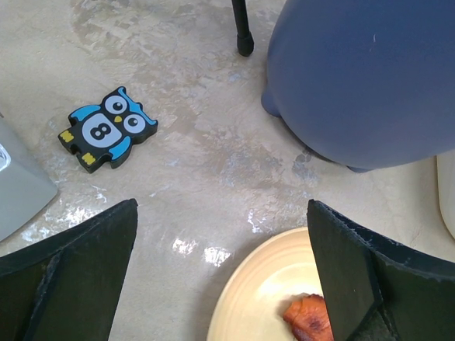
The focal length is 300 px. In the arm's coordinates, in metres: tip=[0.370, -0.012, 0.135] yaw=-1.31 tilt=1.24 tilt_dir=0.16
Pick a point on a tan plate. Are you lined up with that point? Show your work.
Tan plate: pixel (278, 273)
Going straight down, the gripper lands at: (185, 237)
Gap right in the picture ≈ 0.082 m
Gap up in the picture ≈ -0.028 m
Picture right, in the arm's axes = (cos(yaw), sin(yaw)) = (cos(-1.31), sin(-1.31)) = (0.258, -0.966)
Picture up, in the arm's axes = (-sin(yaw), cos(yaw)) = (0.966, 0.258)
Move = gap right × picture right + gap up × picture up = 0.082 × (0.258, -0.966) + (-0.028) × (0.966, 0.258) = (-0.006, -0.086) m
Target = tip + move = (0.370, -0.012) + (-0.006, -0.086) = (0.364, -0.098) m
Distance to move = √((-0.006)² + (-0.086)²) = 0.086 m
Lined up (within 0.02 m)? 0.086 ≥ 0.02, so no
